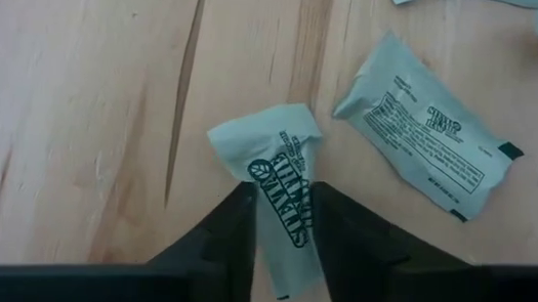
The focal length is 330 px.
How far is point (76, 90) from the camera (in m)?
0.11
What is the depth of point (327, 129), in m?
0.11
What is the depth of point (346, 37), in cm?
11.3
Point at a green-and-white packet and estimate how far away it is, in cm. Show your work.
Pixel: (399, 105)
Edge pixels: (358, 70), (491, 189)
Size in pixels = √((491 − 358)² + (189 − 70)²) = 178 px
True size ≈ 5.8 cm
Depth = focal length × true size ÷ size in pixels = 330 × 5.8 ÷ 178 = 10.8 cm
